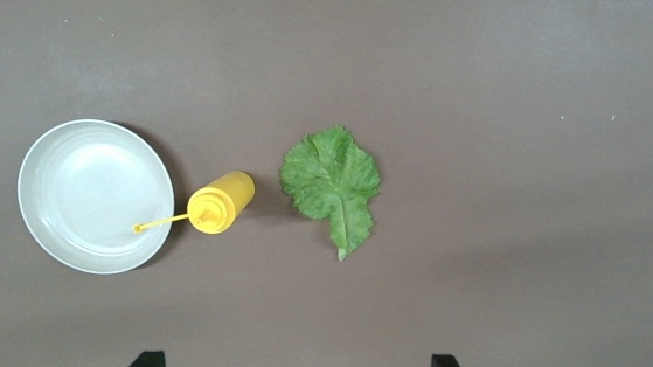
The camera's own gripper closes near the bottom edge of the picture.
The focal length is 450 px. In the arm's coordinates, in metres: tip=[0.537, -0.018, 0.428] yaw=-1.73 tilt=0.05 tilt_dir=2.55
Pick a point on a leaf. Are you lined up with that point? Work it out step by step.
Leaf: pixel (331, 178)
Going straight down, the gripper lands at: (326, 197)
Error right in the image ≈ 0.005 m
Error up in the image ≈ 0.023 m
Image right, in the arm's axes = (cos(yaw), sin(yaw)) = (cos(-1.73), sin(-1.73)) = (-0.159, -0.987)
Image up, in the arm's axes = (-sin(yaw), cos(yaw)) = (0.987, -0.159)
Move = error right · image right + error up · image up = 0.005 · (-0.159, -0.987) + 0.023 · (0.987, -0.159) = (0.022, -0.009) m
Target = tip + move = (0.537, -0.018) + (0.022, -0.009) = (0.559, -0.027) m
Length of the move = √(0.022² + (-0.009)²) = 0.024 m
Lined up (within 0.02 m)? 0.024 ≥ 0.02, so no
